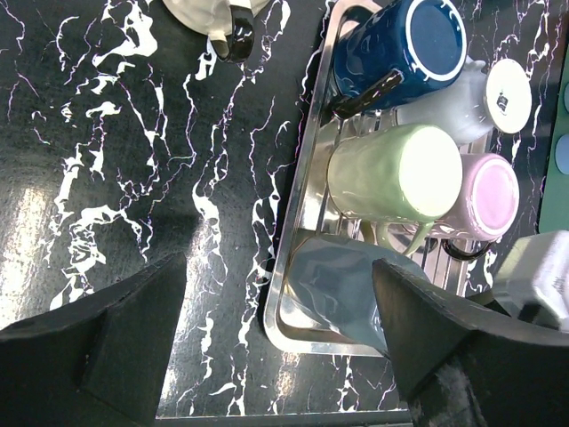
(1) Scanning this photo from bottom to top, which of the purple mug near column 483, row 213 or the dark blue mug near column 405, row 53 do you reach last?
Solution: the dark blue mug
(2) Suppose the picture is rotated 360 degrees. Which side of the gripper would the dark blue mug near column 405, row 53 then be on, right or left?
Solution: right
